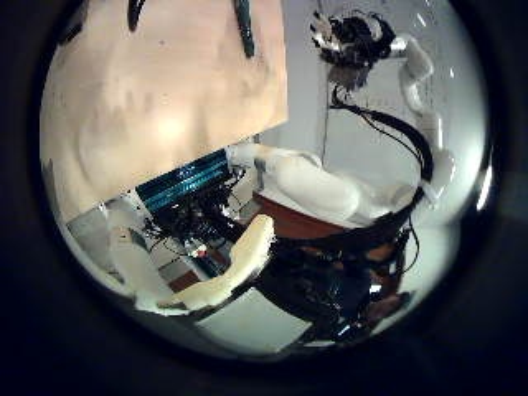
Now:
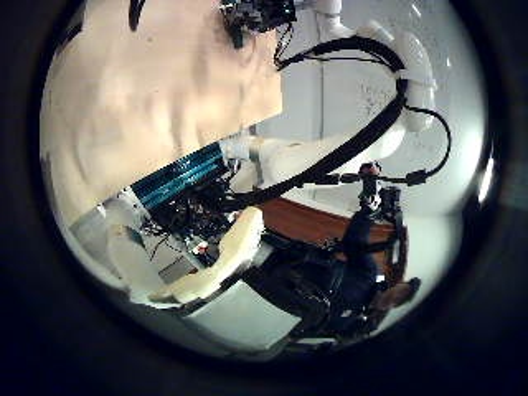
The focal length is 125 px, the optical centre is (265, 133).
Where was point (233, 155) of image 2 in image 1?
[238, 162]
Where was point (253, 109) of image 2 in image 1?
[260, 117]
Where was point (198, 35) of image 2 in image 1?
[209, 40]
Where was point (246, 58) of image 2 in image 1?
[255, 65]
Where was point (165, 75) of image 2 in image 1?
[174, 78]
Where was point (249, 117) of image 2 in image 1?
[256, 125]
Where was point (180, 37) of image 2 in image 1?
[191, 41]
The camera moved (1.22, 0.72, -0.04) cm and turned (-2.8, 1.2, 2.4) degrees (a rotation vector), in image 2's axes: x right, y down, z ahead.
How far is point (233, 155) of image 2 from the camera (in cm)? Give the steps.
Same point in image 1: (238, 162)
Lens distortion: small
Without the rotation = (238, 162) rotated by (2.8, -1.2, -2.4) degrees = (237, 157)
Parallax in x = 237 - 233 = 4 px, too small to triangulate
Depth by eye: about 44.1 cm
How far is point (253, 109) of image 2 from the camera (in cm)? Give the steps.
Same point in image 1: (260, 117)
Lens distortion: small
Without the rotation = (260, 117) rotated by (2.8, -1.2, -2.4) degrees = (257, 111)
Parallax in x = 257 - 253 = 4 px, too small to triangulate
Depth by eye: about 52.4 cm
